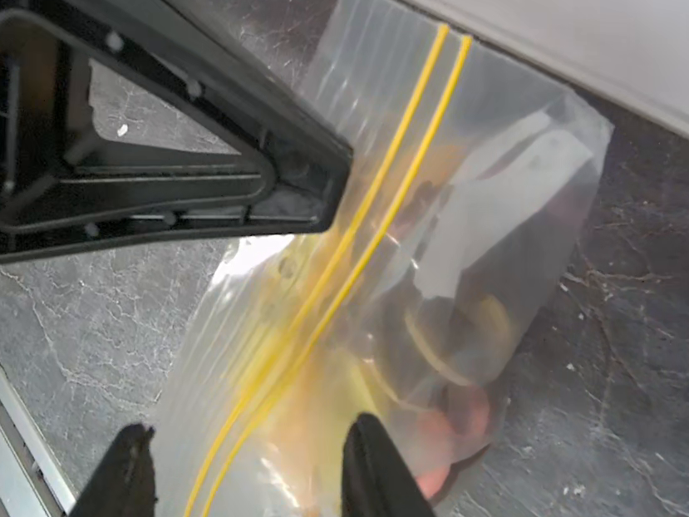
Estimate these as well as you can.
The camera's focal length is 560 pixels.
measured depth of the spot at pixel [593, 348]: 23.1 centimeters
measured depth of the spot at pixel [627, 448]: 22.5 centimeters
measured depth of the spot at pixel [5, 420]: 32.1 centimeters
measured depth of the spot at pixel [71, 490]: 29.6 centimeters
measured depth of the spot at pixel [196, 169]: 11.7 centimeters
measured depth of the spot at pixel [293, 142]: 10.8 centimeters
